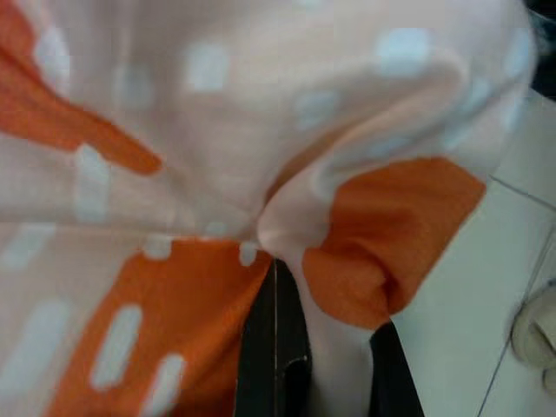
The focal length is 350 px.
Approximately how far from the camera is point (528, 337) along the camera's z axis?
656 mm

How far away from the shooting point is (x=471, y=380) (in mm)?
646

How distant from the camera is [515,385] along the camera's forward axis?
650 millimetres

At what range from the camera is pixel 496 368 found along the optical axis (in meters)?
0.654

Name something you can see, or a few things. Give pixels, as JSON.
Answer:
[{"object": "bunched fabric", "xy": [287, 217]}]

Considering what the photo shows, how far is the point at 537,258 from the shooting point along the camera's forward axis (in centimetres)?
67.9

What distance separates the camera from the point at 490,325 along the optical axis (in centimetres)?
66.4
